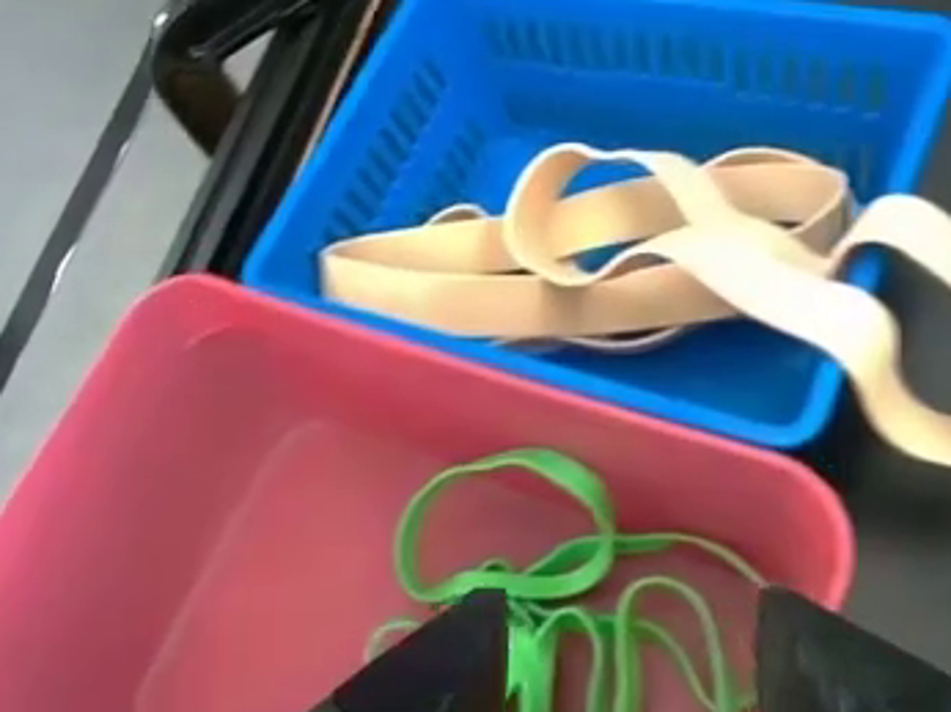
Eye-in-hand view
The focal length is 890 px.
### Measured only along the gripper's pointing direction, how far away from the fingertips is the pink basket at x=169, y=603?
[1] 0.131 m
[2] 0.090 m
1

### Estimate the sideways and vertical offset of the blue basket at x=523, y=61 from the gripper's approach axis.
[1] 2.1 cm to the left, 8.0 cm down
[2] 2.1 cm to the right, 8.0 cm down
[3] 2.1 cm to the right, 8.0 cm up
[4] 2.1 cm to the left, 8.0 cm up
4

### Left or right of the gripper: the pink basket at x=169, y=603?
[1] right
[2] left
2

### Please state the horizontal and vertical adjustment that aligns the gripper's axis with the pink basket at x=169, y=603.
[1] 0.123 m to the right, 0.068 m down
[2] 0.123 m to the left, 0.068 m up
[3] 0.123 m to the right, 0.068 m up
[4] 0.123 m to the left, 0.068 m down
4

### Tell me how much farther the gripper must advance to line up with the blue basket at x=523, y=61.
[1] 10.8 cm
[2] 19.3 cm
2

